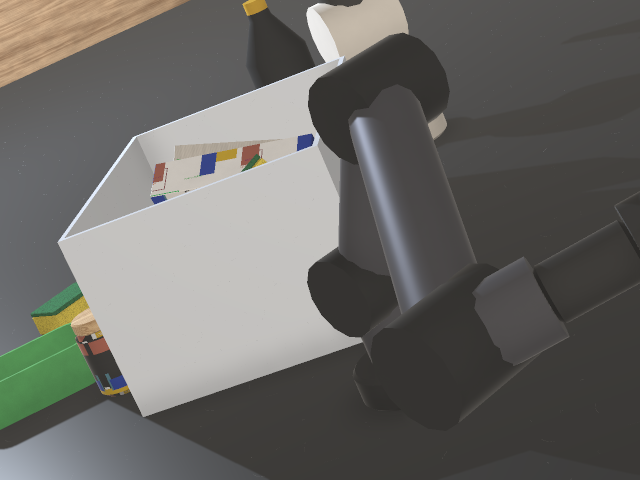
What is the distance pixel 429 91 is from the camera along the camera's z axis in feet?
4.130

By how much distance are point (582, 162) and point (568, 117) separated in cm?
21.2

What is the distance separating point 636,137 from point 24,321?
927 millimetres

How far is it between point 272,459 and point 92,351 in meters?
0.384

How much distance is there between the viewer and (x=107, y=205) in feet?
5.780

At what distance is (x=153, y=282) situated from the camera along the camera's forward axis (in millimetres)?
1599

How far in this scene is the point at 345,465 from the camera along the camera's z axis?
134.8 cm

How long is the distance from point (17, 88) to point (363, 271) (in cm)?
347.6

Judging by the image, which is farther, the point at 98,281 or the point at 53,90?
the point at 53,90

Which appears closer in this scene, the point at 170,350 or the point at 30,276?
the point at 170,350

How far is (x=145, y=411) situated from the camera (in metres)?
1.653

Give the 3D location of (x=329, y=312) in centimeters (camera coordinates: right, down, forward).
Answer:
(0.9, 6.8, 141.4)

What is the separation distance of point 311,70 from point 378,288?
0.603 meters

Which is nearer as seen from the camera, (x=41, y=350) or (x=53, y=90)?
(x=41, y=350)

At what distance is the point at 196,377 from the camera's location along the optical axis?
163.3cm

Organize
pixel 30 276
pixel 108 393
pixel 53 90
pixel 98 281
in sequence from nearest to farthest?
pixel 98 281 → pixel 108 393 → pixel 30 276 → pixel 53 90

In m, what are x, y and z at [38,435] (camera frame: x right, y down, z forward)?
(-0.326, 0.226, 1.735)

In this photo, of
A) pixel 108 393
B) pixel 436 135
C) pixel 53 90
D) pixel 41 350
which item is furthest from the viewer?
pixel 53 90

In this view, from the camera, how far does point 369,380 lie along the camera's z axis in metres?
1.412

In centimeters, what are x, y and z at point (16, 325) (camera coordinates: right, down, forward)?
(-44.5, 12.5, 219.8)

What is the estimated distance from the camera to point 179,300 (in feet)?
5.261

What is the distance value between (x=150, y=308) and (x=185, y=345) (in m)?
0.056

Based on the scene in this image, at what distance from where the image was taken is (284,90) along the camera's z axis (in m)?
1.921
